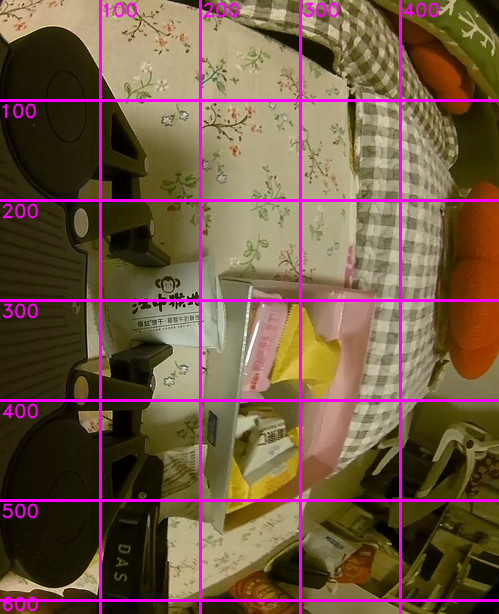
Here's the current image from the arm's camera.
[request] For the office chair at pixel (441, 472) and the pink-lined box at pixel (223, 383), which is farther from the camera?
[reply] the office chair
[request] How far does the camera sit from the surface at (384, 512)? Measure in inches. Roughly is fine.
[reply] approximately 54 inches
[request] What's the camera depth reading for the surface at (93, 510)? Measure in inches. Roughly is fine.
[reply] approximately 2 inches
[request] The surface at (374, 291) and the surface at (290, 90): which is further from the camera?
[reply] the surface at (374, 291)
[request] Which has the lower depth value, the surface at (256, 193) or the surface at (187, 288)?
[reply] the surface at (187, 288)
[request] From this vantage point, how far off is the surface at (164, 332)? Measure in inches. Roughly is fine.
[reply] approximately 6 inches
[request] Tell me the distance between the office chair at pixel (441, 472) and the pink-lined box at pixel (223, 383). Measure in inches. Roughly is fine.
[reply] approximately 66 inches
